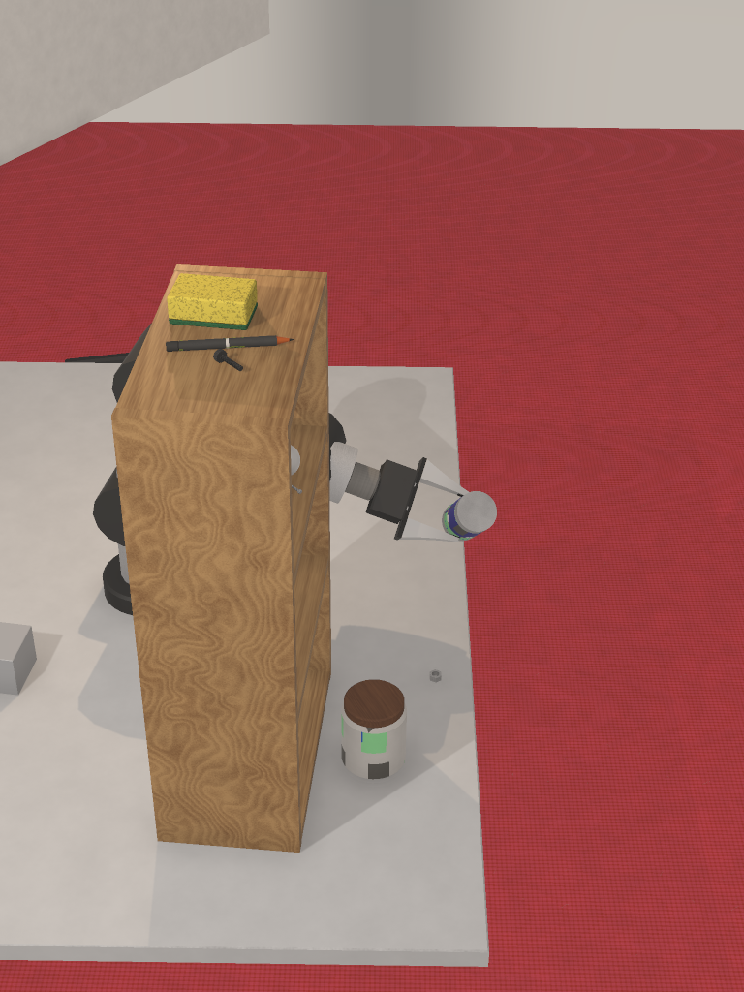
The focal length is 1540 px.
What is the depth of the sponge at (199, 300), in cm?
171.3
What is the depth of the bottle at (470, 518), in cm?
205.3
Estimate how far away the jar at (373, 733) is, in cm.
199.1
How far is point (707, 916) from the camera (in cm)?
298.4
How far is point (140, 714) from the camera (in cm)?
209.8
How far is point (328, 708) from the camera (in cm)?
211.0
